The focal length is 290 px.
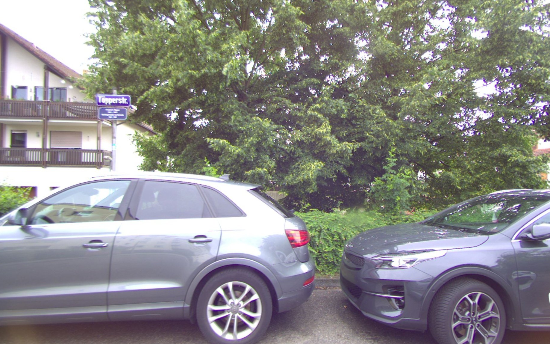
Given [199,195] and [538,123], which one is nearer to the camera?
[199,195]

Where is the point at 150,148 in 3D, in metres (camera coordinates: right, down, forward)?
(-4.46, -0.80, 10.60)

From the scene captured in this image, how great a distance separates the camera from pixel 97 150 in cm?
1815

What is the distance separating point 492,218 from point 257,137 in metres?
3.84

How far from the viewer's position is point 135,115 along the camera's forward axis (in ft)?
28.2

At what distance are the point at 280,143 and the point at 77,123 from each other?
18608mm

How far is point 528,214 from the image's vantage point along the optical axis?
276 cm

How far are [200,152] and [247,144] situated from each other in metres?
3.26

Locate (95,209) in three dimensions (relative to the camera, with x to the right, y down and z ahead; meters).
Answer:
(-2.45, 0.49, 4.03)

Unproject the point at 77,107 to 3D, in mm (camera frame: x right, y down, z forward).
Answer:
(-12400, -3896, 18731)

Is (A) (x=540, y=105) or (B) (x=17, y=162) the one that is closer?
(A) (x=540, y=105)

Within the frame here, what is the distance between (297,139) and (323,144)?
62 cm

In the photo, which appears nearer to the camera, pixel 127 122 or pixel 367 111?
pixel 367 111

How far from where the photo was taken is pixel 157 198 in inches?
148

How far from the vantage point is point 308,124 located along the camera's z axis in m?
6.62

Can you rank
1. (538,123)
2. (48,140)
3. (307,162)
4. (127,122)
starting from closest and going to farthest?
(307,162), (538,123), (127,122), (48,140)

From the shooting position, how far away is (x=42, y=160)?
58.7ft

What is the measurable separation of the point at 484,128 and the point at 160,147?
1051 centimetres

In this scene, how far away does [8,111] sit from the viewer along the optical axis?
19.3 meters

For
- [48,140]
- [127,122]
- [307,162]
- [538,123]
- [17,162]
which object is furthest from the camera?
[48,140]

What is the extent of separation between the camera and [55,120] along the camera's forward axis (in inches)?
723

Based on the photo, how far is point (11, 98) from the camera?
17.9 meters

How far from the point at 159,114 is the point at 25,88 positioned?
17238 mm
